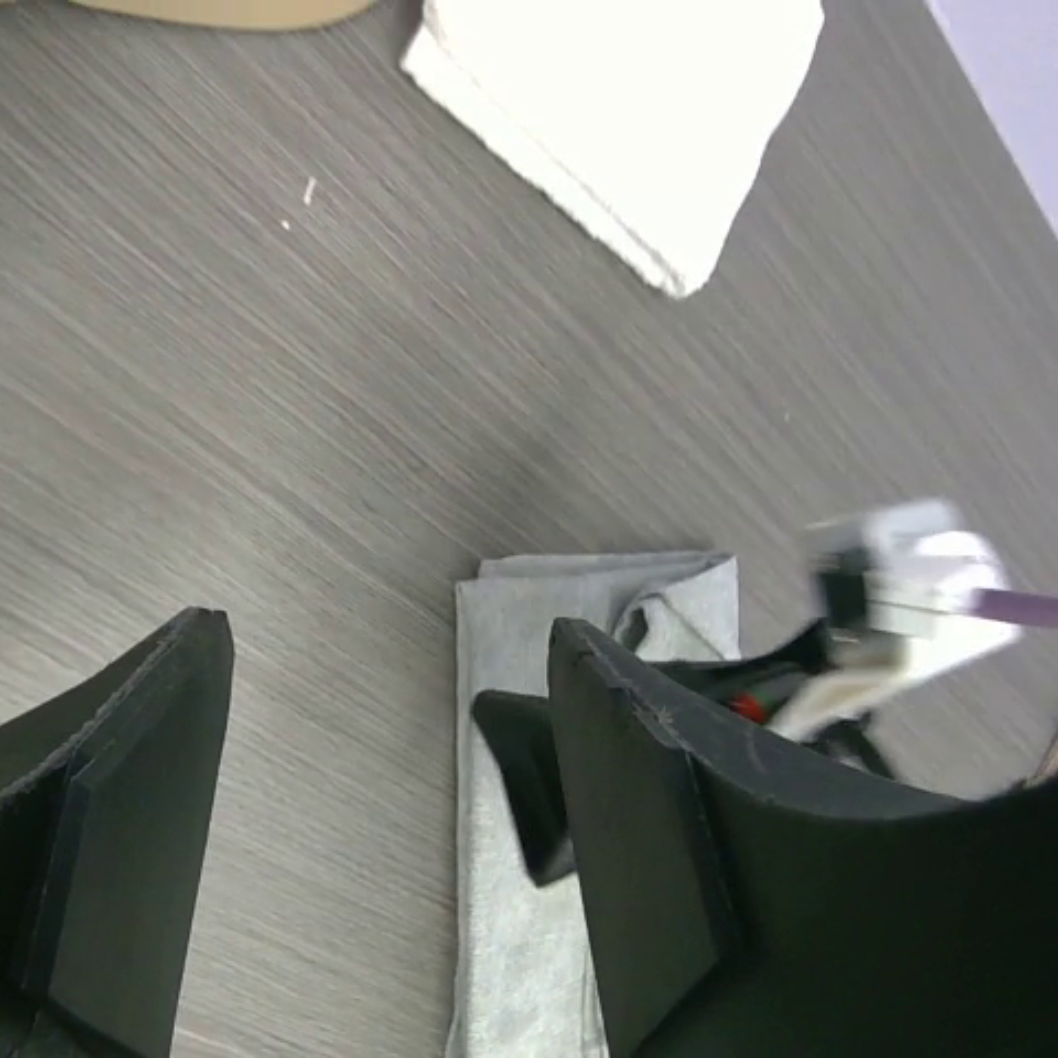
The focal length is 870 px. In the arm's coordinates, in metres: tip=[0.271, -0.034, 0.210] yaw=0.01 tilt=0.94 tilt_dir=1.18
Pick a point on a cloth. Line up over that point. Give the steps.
Cloth: at (527, 1003)
Going straight down, the gripper lands at: (142, 563)
Offset right in the image ~ 0.179 m
Offset up in the image ~ -0.221 m
Image right, in the arm's axes = (cos(yaw), sin(yaw)) = (cos(0.01), sin(0.01)) = (1.000, 0.010)
Image up, in the arm's axes = (-sin(yaw), cos(yaw)) = (-0.010, 1.000)
Move = offset right * image right + offset up * image up = 0.179 * (1.000, 0.010) + (-0.221) * (-0.010, 1.000) = (0.181, -0.219) m
New position = tip + move = (0.271, -0.034) + (0.181, -0.219) = (0.452, -0.253) m
Distance to move = sqrt(0.181**2 + (-0.219)**2) = 0.284 m
Lined up already (within 0.02 m)? 0.284 >= 0.02, so no
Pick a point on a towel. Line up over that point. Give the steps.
Towel: at (635, 109)
Going straight down, the gripper lands at: (142, 563)
Offset right in the image ~ 0.212 m
Offset up in the image ~ 0.200 m
Image right, in the arm's axes = (cos(yaw), sin(yaw)) = (cos(0.01), sin(0.01)) = (1.000, 0.010)
Image up, in the arm's axes = (-sin(yaw), cos(yaw)) = (-0.010, 1.000)
Move = offset right * image right + offset up * image up = 0.212 * (1.000, 0.010) + 0.200 * (-0.010, 1.000) = (0.210, 0.202) m
New position = tip + move = (0.271, -0.034) + (0.210, 0.202) = (0.481, 0.168) m
Distance to move = sqrt(0.210**2 + 0.202**2) = 0.291 m
Lined up already (within 0.02 m)? 0.291 >= 0.02, so no
